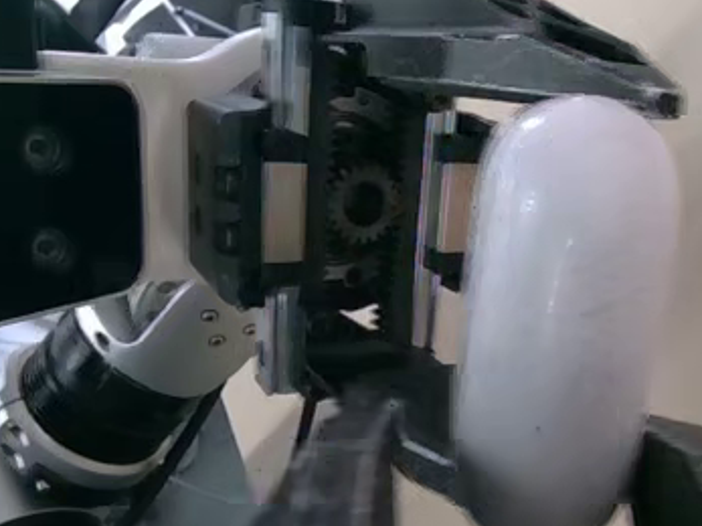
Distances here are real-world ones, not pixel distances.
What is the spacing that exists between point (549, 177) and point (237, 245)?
8.1 centimetres

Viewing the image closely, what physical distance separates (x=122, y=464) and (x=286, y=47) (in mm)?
204

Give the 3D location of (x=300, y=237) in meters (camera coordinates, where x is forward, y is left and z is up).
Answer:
(0.150, 0.009, 0.004)

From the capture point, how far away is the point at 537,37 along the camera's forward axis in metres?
0.11

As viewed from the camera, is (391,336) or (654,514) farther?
(391,336)

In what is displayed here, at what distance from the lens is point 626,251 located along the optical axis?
0.08m

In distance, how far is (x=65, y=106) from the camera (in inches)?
5.47

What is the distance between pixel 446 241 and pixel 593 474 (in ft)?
0.27

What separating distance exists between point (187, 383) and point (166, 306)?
3.2 cm

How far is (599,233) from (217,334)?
0.20 m

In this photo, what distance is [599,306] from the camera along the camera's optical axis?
76mm

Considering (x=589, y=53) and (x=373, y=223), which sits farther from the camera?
(x=373, y=223)

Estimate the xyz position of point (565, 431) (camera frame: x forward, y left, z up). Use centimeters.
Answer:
(8.1, -2.3, -1.8)

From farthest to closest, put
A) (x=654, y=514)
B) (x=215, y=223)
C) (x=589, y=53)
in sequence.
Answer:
(x=215, y=223) > (x=589, y=53) > (x=654, y=514)

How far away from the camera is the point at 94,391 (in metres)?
0.28

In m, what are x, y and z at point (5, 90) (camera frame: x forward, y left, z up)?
(0.132, 0.052, 0.026)

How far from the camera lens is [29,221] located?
139 millimetres

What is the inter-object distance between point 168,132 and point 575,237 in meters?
0.10

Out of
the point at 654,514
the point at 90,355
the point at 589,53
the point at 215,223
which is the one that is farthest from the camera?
the point at 90,355

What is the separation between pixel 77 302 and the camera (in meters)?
0.15

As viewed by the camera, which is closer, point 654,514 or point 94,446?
point 654,514

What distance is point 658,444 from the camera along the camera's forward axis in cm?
8.1

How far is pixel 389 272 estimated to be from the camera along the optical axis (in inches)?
6.41
